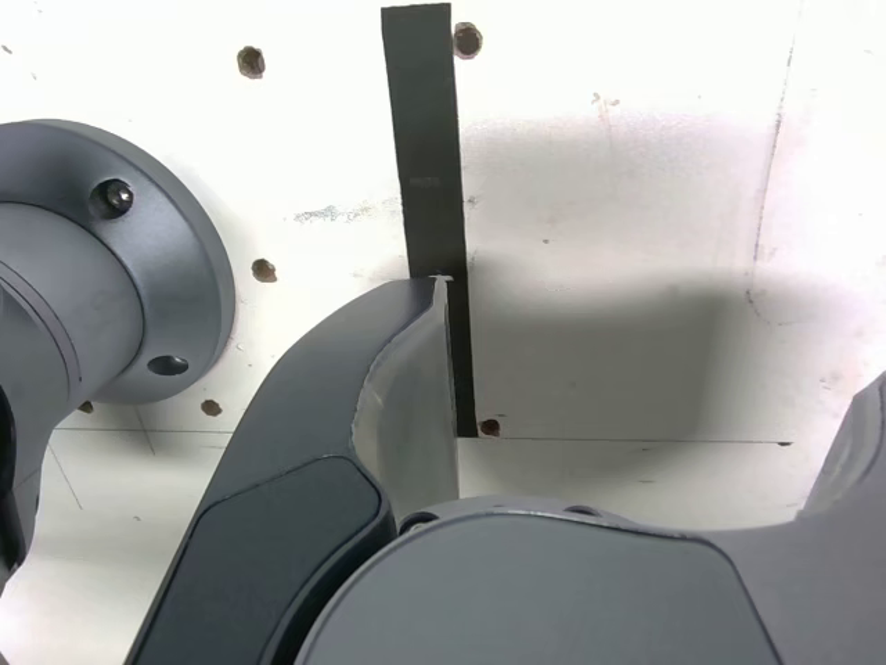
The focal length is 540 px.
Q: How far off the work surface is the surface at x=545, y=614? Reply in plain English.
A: Its height is 5.4in.
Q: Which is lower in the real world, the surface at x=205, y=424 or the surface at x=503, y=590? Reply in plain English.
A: It's the surface at x=205, y=424.
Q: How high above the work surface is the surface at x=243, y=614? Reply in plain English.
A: Its height is 5.4in.
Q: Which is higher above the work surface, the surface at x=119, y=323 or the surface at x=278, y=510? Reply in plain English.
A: It's the surface at x=278, y=510.
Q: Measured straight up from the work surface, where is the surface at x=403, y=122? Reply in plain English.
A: It's 0.0in up.
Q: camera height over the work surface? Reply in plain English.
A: The camera is at 6.8in.
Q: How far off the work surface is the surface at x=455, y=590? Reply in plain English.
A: Its height is 5.3in.
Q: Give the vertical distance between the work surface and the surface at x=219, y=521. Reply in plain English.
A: It's 4.9in up.
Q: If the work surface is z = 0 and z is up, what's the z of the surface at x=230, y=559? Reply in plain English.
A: Its height is 5.1in.
